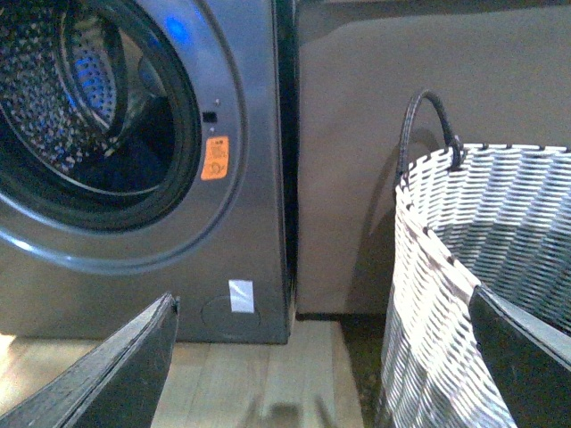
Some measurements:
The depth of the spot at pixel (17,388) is 630 mm.
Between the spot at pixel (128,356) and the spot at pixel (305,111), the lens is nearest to the spot at pixel (128,356).
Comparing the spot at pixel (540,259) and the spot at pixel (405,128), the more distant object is the spot at pixel (540,259).
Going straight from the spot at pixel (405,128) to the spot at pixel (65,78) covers 699 mm.
